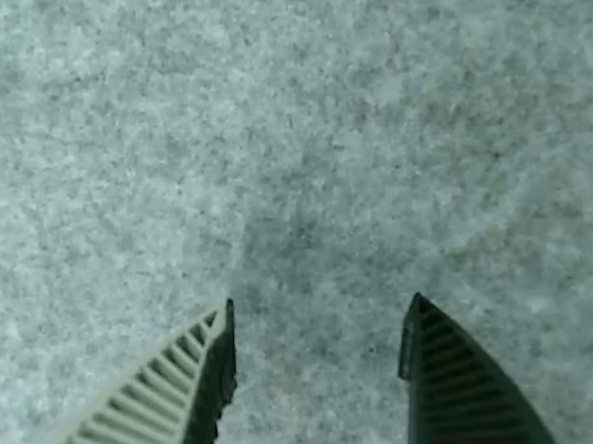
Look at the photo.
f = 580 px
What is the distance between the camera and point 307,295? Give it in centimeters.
That's 11.7 centimeters.
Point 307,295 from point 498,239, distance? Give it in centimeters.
Close to 4.0 centimeters.
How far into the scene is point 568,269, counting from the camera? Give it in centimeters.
Close to 11.7 centimeters.
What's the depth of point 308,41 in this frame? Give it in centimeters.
11.3 centimeters.
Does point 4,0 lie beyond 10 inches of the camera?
nope
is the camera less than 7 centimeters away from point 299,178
nope
